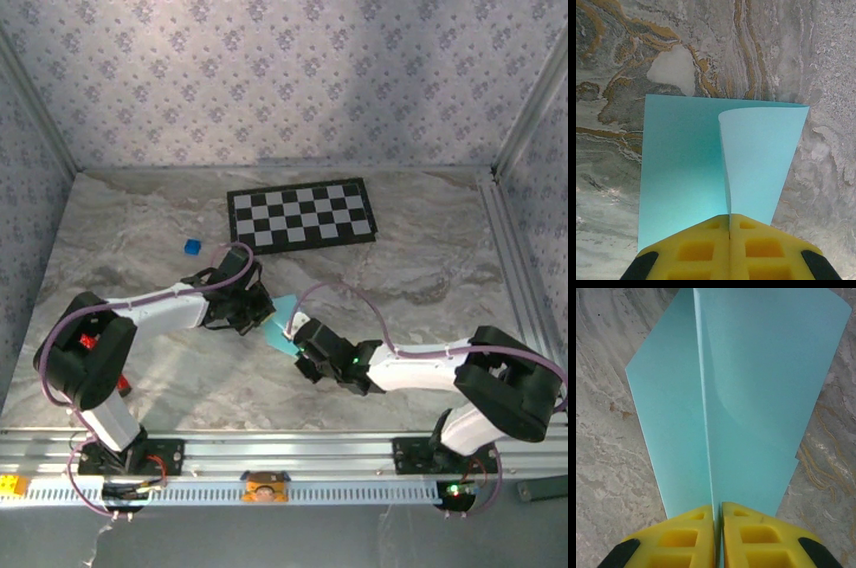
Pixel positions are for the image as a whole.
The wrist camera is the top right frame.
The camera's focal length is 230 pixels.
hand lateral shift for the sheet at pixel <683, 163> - Left 2.1 cm.
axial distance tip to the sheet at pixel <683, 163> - 2.5 cm.
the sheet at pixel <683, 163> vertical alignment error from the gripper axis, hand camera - Up 1.4 cm.
